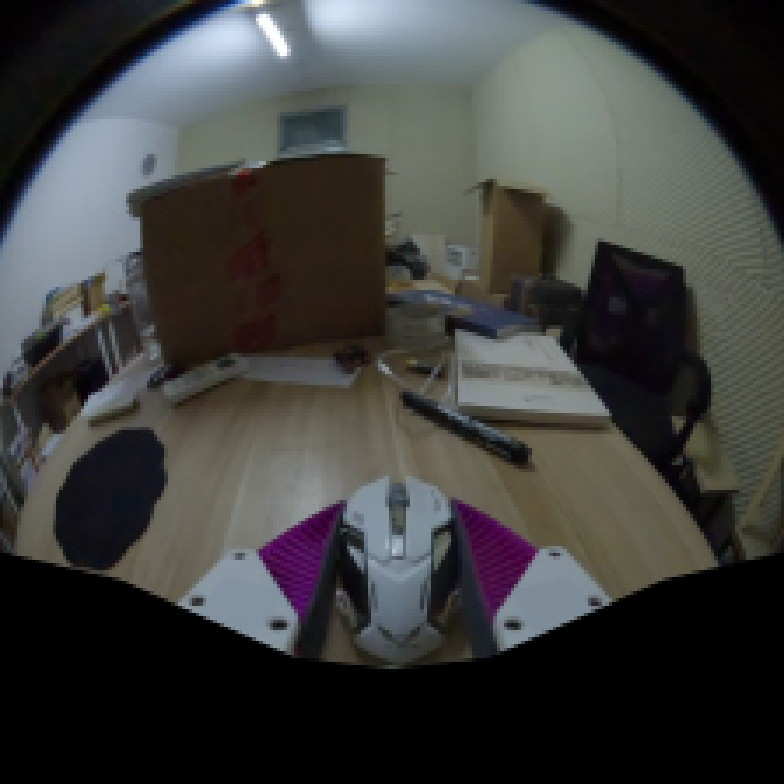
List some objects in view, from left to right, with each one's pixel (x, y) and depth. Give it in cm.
white remote control: [229, 365]; 39.0 cm
large cardboard box: [288, 250]; 40.8 cm
white paper sheet: [327, 372]; 40.0 cm
black marker pen: [470, 428]; 26.9 cm
blue book: [484, 320]; 49.1 cm
tall cardboard box: [512, 218]; 164.7 cm
white book: [523, 376]; 34.5 cm

